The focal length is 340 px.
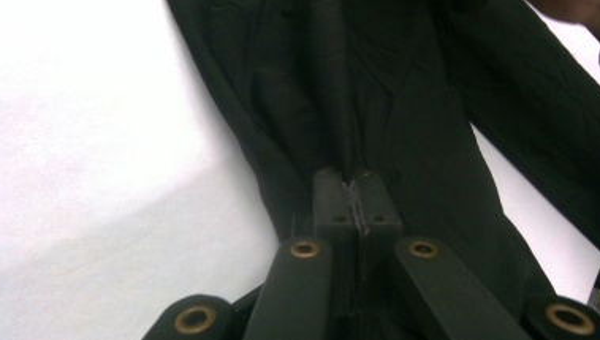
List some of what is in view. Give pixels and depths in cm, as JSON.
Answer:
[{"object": "black fabric", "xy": [385, 103], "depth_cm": 18.9}]

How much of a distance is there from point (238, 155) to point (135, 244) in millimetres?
47

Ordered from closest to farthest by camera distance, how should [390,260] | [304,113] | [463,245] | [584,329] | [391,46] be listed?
[584,329]
[390,260]
[304,113]
[463,245]
[391,46]

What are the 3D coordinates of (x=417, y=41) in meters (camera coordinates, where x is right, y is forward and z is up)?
(0.077, 0.222, 0.084)

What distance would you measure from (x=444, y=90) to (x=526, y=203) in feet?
0.28

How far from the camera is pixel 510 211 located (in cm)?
19.9

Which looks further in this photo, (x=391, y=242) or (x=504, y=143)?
(x=504, y=143)

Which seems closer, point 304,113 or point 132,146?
point 132,146

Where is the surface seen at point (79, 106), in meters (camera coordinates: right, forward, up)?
(-0.079, 0.125, 0.023)

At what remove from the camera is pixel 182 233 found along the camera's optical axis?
4.70 inches

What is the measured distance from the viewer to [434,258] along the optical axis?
0.07 meters

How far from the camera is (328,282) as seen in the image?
6.2 centimetres

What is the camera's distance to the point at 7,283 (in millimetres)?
96

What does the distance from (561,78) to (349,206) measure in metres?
0.30

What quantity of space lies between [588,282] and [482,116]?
121 millimetres

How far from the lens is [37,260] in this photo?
0.10m

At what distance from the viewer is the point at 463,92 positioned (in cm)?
22.5

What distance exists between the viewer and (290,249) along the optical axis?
2.86 inches
